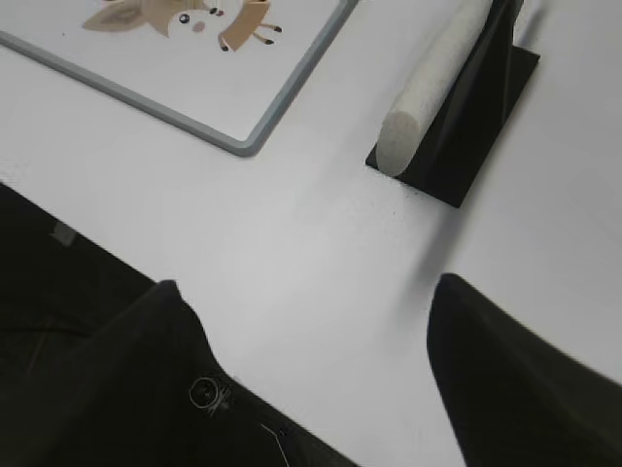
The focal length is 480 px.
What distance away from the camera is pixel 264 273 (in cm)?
42.0

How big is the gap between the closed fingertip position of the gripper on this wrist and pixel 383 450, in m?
0.280

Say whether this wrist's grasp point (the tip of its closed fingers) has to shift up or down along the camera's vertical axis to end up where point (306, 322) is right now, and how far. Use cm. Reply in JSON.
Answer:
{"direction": "down", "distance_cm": 6.3}

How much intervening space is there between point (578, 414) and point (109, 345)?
77 mm

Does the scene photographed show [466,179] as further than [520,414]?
Yes

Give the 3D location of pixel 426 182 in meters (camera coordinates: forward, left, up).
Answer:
(0.416, -0.099, 0.029)

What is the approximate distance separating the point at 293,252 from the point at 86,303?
90.6 centimetres

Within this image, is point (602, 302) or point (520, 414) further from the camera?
point (602, 302)

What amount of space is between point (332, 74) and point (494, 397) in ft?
1.424

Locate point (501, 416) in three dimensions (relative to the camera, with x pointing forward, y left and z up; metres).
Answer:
(0.084, -0.033, -0.035)

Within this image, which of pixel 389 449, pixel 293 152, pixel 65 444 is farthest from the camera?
pixel 293 152

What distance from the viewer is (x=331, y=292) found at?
0.408 m

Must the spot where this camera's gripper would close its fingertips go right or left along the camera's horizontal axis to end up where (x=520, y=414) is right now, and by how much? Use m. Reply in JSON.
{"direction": "right", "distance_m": 0.034}

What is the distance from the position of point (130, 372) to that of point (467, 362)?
6.6 cm

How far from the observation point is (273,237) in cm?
43.6

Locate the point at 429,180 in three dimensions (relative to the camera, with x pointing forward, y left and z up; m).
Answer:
(0.416, -0.101, 0.031)

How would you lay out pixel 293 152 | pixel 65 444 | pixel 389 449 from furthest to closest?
pixel 293 152
pixel 389 449
pixel 65 444

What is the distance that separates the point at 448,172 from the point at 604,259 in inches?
5.43

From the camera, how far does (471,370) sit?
0.097 metres

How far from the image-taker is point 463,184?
16.23 inches

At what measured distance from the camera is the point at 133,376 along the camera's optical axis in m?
0.090

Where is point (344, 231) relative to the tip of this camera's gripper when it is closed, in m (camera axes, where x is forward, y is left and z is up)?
(0.312, -0.030, 0.011)

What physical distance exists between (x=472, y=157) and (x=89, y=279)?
3.285 feet

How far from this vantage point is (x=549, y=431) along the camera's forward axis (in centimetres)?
6.8

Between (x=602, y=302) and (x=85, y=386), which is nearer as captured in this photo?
(x=85, y=386)

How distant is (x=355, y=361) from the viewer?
1.243 feet

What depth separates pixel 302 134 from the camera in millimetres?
469
